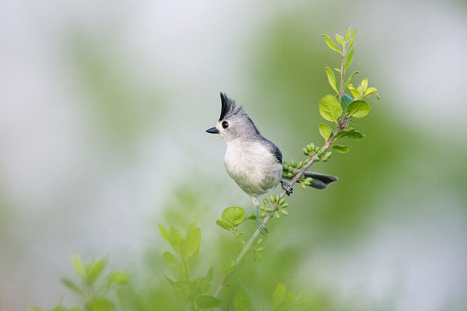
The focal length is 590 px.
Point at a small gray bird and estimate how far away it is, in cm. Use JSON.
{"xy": [253, 156], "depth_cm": 48.8}
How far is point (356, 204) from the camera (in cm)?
68.3
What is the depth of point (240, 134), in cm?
52.1
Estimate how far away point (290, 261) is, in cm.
29.1
